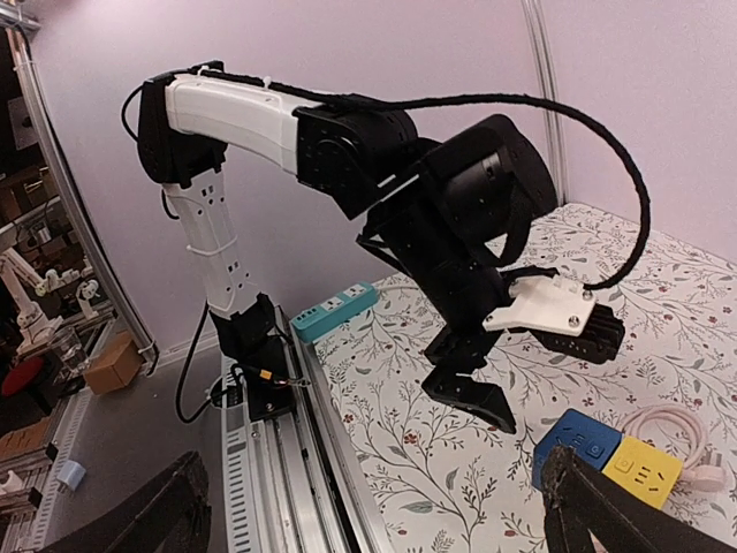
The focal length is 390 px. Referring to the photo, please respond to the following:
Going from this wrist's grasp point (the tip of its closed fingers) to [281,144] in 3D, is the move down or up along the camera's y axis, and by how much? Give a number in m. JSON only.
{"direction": "up", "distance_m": 0.146}

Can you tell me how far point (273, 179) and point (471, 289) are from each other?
532 mm

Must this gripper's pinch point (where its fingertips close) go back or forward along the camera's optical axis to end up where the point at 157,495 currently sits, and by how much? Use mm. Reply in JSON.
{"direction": "back", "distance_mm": 25}

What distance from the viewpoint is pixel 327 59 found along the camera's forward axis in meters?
0.641

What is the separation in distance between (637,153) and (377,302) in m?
0.606

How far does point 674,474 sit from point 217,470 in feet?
1.652

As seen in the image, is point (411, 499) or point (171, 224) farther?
point (171, 224)

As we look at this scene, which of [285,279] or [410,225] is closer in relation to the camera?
[410,225]

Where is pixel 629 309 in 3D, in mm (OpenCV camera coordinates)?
(391, 53, 504)

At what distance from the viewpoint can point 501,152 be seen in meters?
0.206

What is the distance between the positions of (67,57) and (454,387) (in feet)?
2.575

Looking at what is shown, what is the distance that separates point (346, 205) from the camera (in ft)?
0.861

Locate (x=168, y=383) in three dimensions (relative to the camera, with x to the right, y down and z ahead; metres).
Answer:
(-0.373, 0.202, 0.646)

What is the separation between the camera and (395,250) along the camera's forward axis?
27.3cm

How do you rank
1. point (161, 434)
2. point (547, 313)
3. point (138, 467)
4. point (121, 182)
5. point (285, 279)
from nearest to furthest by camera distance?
1. point (547, 313)
2. point (138, 467)
3. point (161, 434)
4. point (121, 182)
5. point (285, 279)

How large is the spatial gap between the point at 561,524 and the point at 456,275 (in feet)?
0.649

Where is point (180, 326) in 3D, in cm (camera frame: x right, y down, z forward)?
(-39.1, 10.8, 74.3)

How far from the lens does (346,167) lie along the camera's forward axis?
0.246 metres

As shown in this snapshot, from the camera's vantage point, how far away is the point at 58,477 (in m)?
0.431

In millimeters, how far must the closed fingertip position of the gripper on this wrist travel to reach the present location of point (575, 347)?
192

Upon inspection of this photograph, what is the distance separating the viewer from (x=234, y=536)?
0.353 m

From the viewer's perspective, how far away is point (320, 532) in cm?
34.4

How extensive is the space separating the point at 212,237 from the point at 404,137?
0.916 ft

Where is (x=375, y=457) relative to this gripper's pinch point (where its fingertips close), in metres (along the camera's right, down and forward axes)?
(0.005, 0.158, 0.326)

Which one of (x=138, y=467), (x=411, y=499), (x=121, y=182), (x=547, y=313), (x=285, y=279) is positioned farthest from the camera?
(x=285, y=279)

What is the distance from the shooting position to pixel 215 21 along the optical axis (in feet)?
1.806

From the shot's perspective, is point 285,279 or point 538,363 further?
point 285,279
